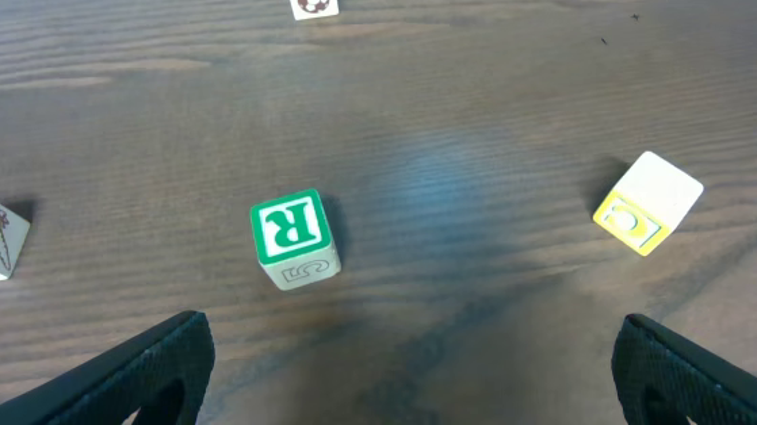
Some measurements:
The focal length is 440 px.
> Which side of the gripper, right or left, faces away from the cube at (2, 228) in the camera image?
Right.
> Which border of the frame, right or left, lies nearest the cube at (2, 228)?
Left.
